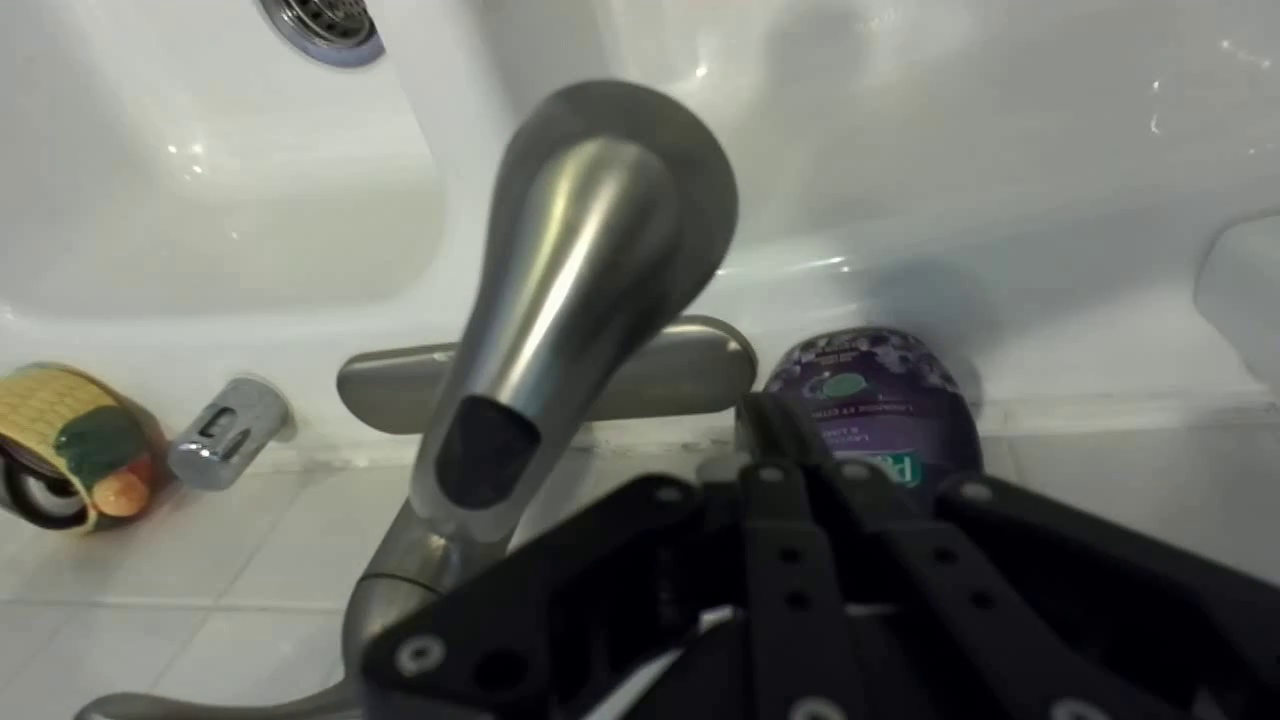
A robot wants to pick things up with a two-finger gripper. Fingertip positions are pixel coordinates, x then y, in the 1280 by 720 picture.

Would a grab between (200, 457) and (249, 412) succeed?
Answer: Yes

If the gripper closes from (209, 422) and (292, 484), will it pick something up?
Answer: No

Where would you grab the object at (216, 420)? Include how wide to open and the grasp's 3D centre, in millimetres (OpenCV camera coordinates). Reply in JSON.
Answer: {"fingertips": [[184, 405], [270, 468]], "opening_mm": 63, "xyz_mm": [-259, 47, 459]}

